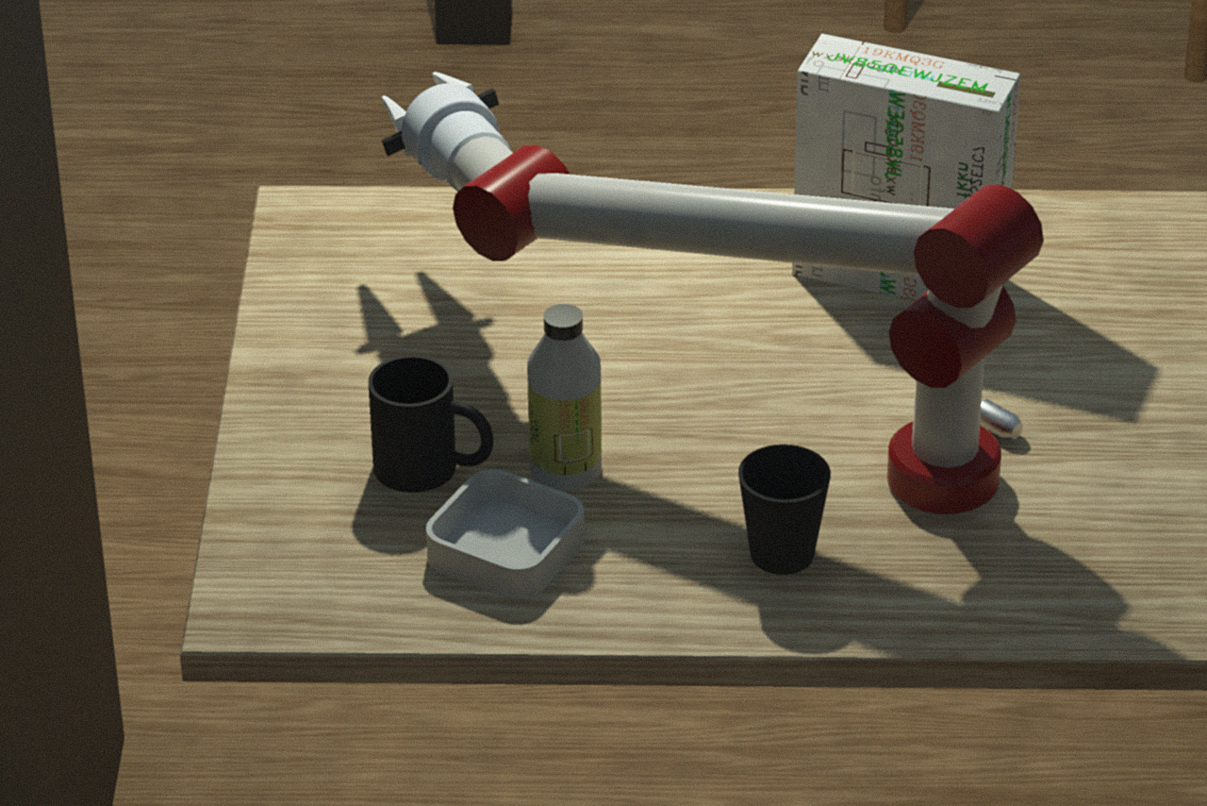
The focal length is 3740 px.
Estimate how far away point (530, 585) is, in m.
2.79
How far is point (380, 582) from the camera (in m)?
2.82
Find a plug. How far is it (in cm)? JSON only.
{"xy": [1000, 421], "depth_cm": 293.6}
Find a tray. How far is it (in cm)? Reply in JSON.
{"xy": [505, 534], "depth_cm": 285.5}
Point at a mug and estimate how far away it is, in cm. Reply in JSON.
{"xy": [419, 425], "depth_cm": 286.1}
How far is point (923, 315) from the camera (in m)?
2.78
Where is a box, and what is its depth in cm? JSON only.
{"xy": [899, 137], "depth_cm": 300.4}
